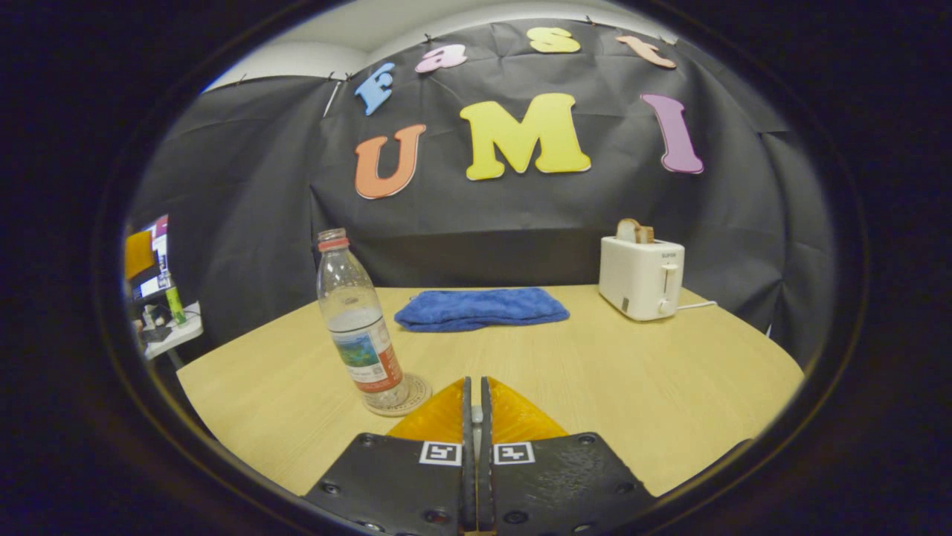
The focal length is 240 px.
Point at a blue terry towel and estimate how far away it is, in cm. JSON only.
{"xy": [441, 310], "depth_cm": 48.2}
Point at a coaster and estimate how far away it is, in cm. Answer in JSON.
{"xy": [418, 385], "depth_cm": 26.9}
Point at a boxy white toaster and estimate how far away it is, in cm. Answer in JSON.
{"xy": [642, 266], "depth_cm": 36.3}
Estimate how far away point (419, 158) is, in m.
0.688
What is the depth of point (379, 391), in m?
0.209
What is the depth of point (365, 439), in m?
0.065
